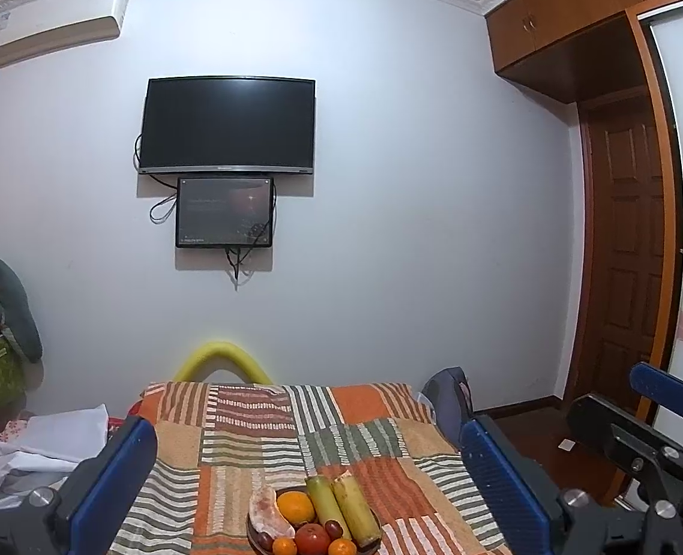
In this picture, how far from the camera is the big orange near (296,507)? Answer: 1.4 feet.
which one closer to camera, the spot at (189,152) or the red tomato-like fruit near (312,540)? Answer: The red tomato-like fruit near (312,540).
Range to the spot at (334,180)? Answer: 5.2 feet.
